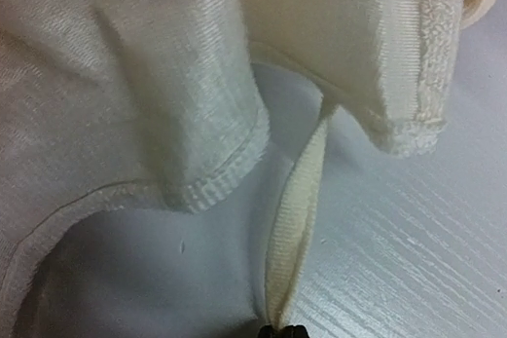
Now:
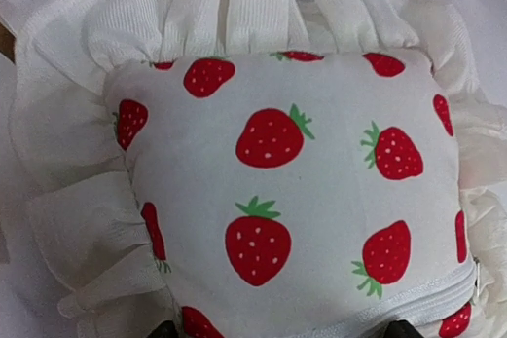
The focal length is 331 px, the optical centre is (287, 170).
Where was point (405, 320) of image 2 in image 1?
moved
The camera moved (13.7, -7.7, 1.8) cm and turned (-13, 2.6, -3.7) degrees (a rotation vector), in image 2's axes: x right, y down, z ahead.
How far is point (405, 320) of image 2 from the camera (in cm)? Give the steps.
Match in image 1: it moved, so can't triangulate
Depth by eye ~ 8.1 cm
